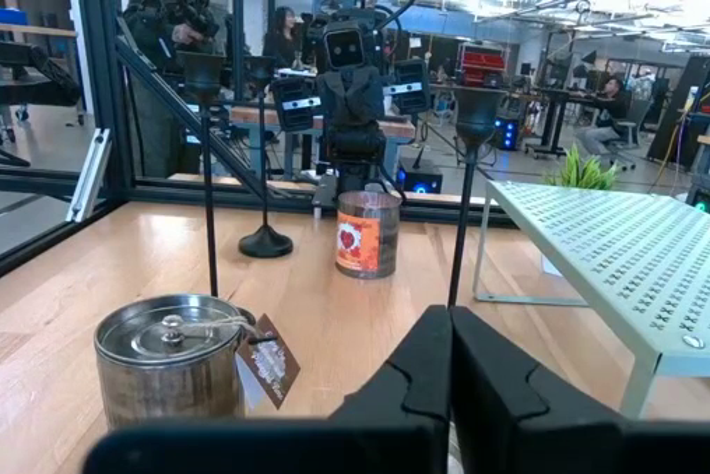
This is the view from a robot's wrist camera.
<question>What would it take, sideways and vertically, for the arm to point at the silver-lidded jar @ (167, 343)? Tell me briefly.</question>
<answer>Shift it 0.145m to the left and 0.081m down.</answer>
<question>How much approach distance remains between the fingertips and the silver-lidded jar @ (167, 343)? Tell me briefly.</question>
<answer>Approx. 0.121m.</answer>
